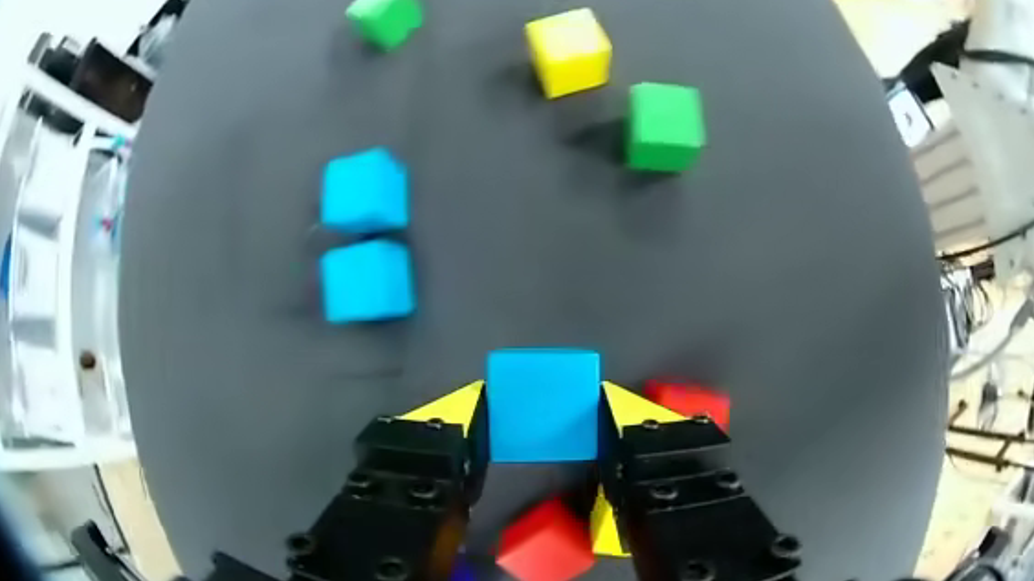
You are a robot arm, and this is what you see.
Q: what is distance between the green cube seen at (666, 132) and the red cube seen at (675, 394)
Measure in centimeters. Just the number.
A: 10.6
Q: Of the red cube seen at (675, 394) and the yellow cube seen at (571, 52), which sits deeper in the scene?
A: yellow cube
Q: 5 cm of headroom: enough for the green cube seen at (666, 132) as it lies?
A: Yes.
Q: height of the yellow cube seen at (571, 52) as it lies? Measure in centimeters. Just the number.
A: 3.1
